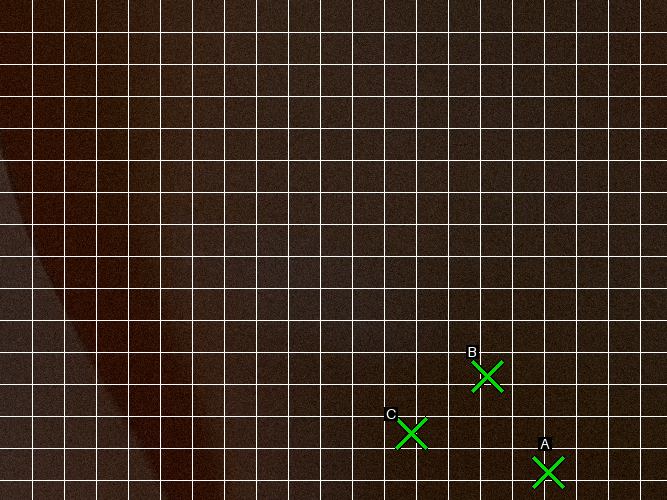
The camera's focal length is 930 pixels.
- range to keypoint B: 9 cm
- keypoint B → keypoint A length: 1 cm
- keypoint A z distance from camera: 8 cm
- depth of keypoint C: 9 cm
